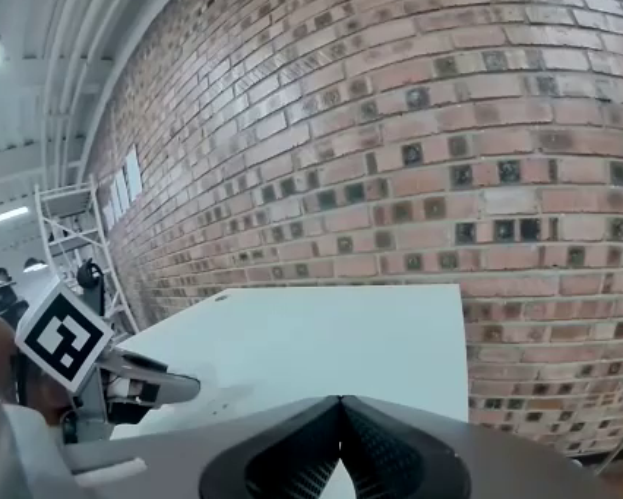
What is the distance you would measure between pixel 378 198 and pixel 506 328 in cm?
43.5

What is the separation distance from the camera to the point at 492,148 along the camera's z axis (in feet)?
1.131

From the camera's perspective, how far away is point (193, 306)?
711 millimetres

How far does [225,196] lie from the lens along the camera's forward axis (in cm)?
76.5

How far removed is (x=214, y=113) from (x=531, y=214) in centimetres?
95.6

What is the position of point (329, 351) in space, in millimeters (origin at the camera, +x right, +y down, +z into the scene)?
(24, 146, 293)

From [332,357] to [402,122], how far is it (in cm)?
48.3

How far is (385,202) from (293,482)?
1.661 feet

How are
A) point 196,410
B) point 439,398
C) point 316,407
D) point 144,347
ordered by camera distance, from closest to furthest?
point 316,407, point 439,398, point 196,410, point 144,347

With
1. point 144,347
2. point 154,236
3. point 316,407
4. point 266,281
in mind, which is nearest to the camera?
point 316,407

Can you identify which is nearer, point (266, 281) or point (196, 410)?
point (196, 410)

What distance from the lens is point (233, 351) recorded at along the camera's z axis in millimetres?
357

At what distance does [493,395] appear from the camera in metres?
0.396

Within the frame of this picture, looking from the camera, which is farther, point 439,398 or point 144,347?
point 144,347

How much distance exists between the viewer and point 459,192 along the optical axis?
1.302 ft

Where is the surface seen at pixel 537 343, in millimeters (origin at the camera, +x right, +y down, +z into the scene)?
(530, 199, 329)

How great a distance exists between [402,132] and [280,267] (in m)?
0.500

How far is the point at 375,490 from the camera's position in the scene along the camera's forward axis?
53 mm

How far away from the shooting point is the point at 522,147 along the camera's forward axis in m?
0.309

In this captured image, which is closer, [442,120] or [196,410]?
[196,410]

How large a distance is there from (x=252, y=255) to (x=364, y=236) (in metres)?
0.404

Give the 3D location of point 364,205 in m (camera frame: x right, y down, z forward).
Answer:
(0.124, -0.106, 0.515)

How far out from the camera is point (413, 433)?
49 millimetres
